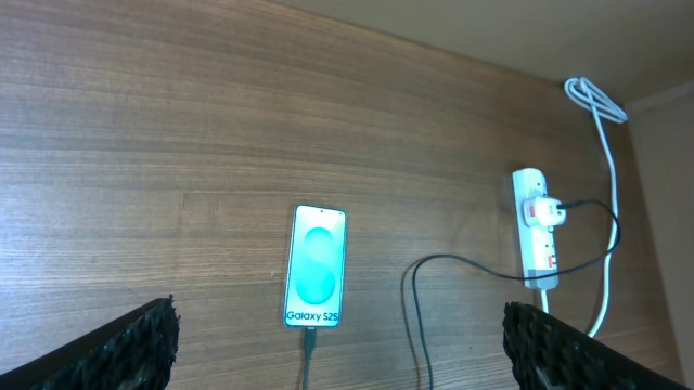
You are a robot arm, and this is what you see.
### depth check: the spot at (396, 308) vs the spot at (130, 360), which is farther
spot at (396, 308)

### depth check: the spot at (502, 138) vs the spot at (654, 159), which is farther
spot at (654, 159)

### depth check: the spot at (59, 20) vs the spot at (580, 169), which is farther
spot at (580, 169)

